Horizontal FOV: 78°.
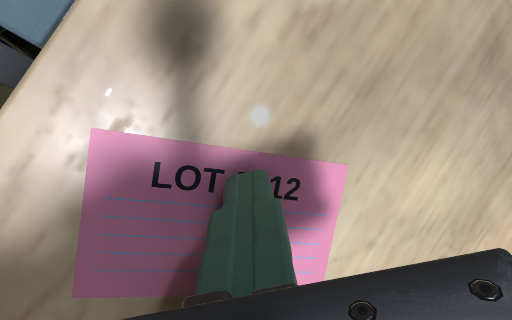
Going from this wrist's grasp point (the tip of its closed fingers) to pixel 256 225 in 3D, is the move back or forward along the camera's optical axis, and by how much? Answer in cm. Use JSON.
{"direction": "back", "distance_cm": 4.6}

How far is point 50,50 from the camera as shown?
12.1 centimetres

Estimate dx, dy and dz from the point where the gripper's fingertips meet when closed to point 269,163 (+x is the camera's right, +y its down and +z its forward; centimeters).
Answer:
(0.9, -1.3, 0.5)

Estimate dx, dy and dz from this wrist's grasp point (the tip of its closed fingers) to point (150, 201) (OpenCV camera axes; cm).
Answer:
(-4.5, 0.4, -1.0)

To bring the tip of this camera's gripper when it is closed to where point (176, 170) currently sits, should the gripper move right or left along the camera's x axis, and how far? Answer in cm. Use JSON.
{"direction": "left", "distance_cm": 3.4}

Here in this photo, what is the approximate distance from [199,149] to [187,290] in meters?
0.070

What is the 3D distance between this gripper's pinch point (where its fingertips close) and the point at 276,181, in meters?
0.016

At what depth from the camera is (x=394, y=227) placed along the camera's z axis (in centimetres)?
19.0

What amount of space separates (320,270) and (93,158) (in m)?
0.131

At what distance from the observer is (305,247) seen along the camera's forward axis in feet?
0.564

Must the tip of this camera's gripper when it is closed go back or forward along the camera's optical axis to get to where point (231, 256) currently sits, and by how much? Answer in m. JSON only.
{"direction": "back", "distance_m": 0.058}

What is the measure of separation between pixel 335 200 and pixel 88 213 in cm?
12.2

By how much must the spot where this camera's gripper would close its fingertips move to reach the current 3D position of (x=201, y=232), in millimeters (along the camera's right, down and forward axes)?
(-24, 21, 0)

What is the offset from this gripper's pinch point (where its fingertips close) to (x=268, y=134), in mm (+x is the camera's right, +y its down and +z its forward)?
(9, -27, 3)

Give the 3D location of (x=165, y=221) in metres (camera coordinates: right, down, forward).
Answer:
(-0.042, 0.029, 0.146)

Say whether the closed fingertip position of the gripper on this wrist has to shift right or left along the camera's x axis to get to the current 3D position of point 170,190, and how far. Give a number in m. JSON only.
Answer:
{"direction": "left", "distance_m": 0.037}

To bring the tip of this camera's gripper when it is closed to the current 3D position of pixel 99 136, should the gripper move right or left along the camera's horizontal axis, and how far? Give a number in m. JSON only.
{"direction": "left", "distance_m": 0.063}

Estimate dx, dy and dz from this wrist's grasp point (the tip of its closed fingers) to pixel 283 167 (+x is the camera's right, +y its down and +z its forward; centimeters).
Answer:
(1.7, -1.1, 0.8)

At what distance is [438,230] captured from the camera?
20.2cm

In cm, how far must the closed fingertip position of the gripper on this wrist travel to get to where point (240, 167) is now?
1.2
